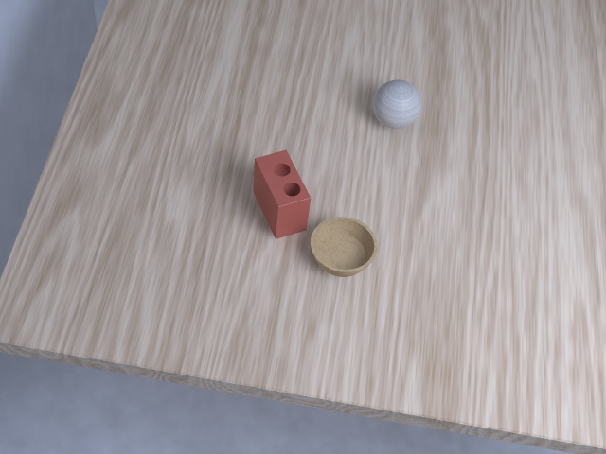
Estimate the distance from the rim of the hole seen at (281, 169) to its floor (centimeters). ~1.2 centimeters
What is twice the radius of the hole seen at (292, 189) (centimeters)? ~2.1 centimeters
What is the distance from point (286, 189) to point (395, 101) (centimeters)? ~21.1 centimeters
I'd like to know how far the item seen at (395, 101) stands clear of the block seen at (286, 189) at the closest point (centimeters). ~16.1 centimeters
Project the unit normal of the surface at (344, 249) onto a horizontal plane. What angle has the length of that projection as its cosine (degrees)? ~90°
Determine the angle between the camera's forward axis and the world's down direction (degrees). ~35°
